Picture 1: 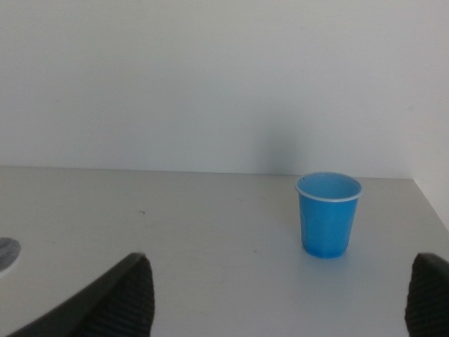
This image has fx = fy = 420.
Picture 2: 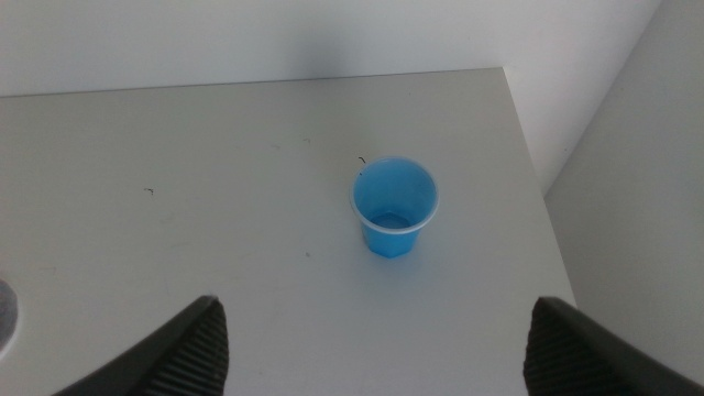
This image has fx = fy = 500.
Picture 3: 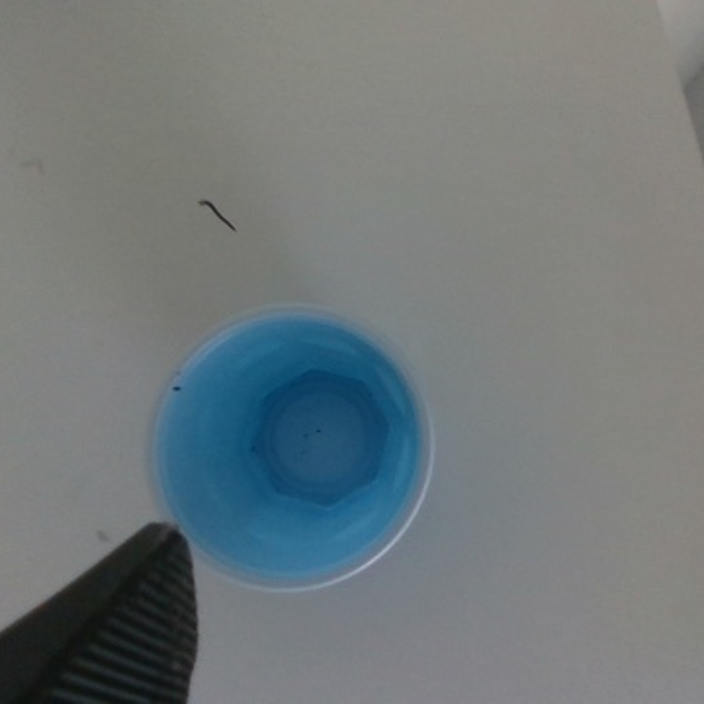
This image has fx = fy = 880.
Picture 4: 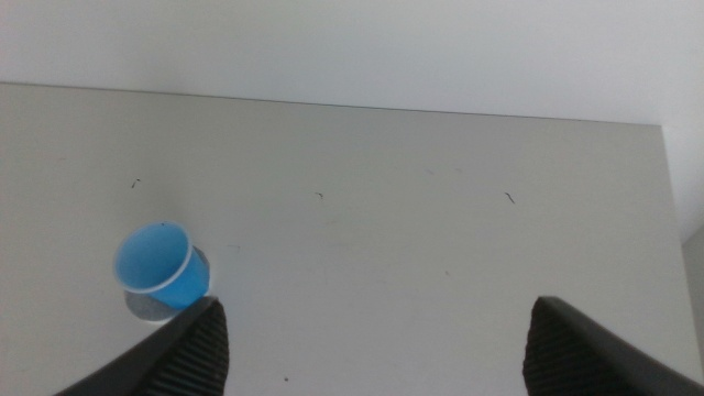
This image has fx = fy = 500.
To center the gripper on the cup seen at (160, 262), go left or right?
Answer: left
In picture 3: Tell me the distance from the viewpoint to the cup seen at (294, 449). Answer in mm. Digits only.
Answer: 309
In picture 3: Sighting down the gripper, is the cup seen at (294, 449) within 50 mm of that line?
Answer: No
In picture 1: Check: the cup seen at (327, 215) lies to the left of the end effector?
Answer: No
